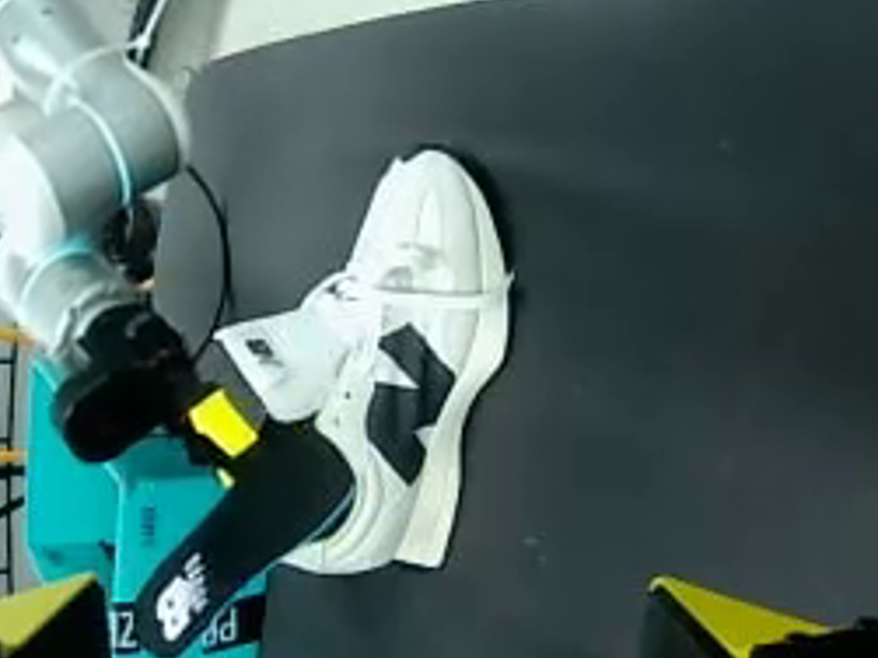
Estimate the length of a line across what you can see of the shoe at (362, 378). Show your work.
Physical span ≈ 15.4 cm
Endpoints: (267, 407), (505, 335)
Span in the image = √((505 - 267)² + (407 - 335)²) = 249 px
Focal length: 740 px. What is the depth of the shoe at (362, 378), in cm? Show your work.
Distance from the camera = focal length · physical span / span in the image = 740 · 15.4 / 249 = 45.8 cm
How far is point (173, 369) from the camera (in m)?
0.50
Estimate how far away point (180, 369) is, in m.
0.51
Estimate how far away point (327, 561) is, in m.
0.46
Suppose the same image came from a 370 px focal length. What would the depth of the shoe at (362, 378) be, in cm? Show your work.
Distance from the camera = focal length · physical span / span in the image = 370 · 15.4 / 249 = 22.9 cm
